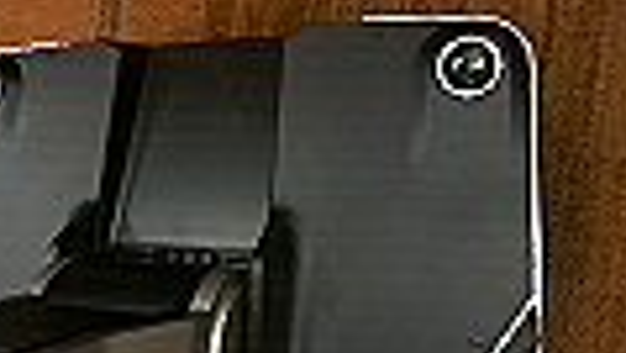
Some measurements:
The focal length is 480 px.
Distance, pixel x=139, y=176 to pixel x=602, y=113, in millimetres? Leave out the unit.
589
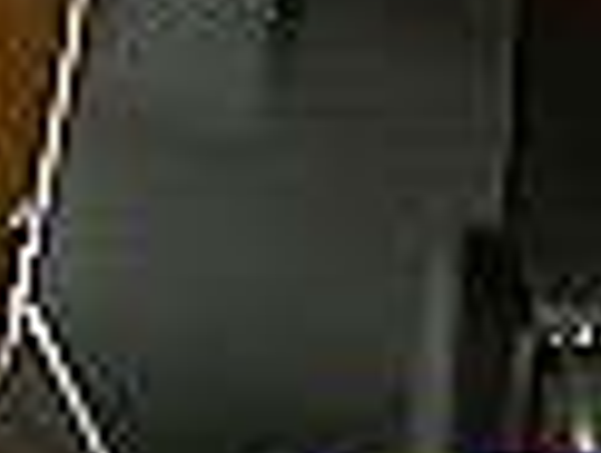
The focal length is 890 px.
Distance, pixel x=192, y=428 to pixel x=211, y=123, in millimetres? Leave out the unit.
147
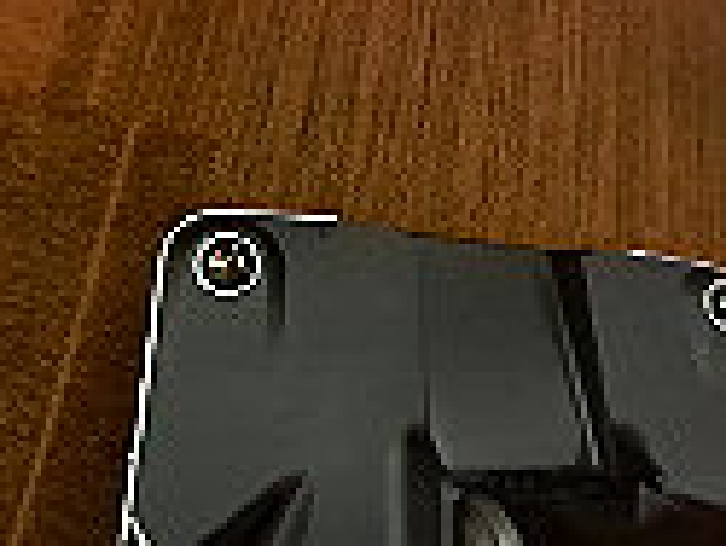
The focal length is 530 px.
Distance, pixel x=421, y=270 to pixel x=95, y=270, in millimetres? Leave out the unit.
419
